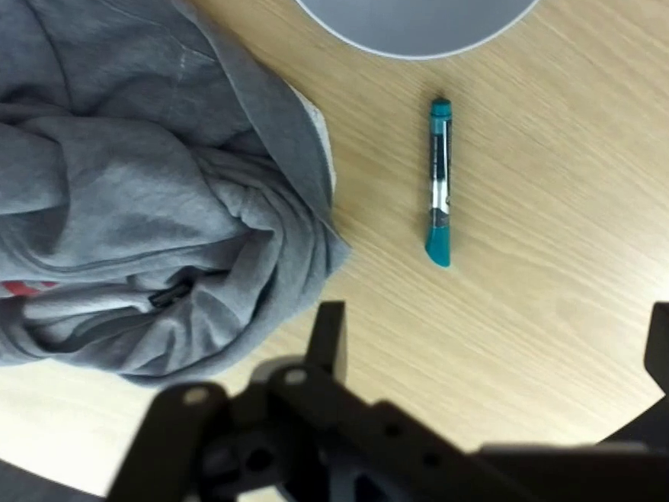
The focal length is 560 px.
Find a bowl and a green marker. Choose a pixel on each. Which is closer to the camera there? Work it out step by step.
Bowl: pixel (420, 17), depth ~ 33.5 cm
Green marker: pixel (439, 181), depth ~ 41.6 cm
Compare the depths: 33.5 < 41.6
Closer: bowl
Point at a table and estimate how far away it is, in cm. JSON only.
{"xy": [584, 212], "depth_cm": 44.3}
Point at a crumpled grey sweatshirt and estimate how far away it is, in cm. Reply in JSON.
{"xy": [112, 188], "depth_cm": 34.4}
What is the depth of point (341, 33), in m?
0.313
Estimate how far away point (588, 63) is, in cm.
38.2
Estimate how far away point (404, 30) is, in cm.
33.0
